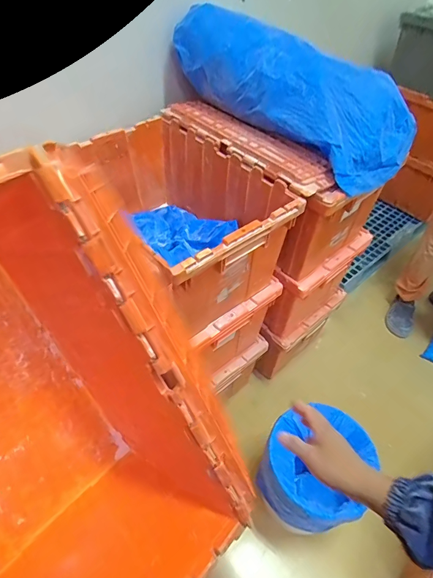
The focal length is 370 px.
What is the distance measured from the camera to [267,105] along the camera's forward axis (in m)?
0.96

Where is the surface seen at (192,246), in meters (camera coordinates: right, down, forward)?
(-0.075, -0.130, 1.134)

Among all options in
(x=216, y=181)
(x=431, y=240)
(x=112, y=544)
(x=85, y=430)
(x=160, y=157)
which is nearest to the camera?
(x=112, y=544)

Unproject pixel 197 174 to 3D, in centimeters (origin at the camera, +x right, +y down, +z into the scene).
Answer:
(-6.1, -36.7, 118.7)

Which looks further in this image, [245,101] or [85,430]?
[245,101]

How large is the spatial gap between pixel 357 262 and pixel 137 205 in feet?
4.06

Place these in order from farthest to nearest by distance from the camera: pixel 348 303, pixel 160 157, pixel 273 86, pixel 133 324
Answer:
pixel 348 303 → pixel 160 157 → pixel 273 86 → pixel 133 324

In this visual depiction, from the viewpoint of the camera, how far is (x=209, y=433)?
0.51m

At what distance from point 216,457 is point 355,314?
1416mm

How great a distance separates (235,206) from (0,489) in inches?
34.21

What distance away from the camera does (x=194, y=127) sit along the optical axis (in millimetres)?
1091

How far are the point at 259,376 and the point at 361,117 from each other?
111.2cm

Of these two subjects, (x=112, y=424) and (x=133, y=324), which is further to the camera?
(x=112, y=424)

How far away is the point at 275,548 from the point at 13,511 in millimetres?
903

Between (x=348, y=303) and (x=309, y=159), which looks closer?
(x=309, y=159)

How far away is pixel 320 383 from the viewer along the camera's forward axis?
170.0 cm

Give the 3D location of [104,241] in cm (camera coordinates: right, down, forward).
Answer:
(-12.1, -5.1, 39.9)

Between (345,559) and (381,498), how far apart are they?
1.00m

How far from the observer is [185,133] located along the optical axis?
1125mm

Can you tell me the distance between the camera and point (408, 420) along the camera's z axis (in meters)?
1.63

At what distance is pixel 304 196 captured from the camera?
2.904 ft

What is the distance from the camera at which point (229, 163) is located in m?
1.03

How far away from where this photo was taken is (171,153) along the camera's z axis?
1229mm
